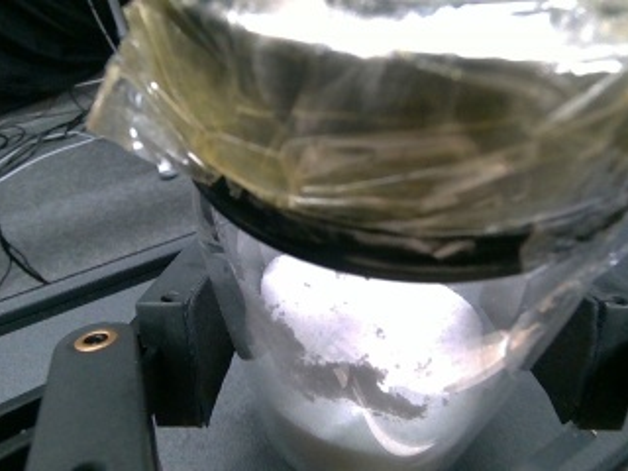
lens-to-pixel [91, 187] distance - 153cm
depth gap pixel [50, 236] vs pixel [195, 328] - 130cm
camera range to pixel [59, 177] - 157cm
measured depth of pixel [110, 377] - 6cm
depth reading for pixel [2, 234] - 139cm
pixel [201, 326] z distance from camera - 8cm
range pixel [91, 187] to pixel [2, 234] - 30cm
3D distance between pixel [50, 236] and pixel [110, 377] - 153cm
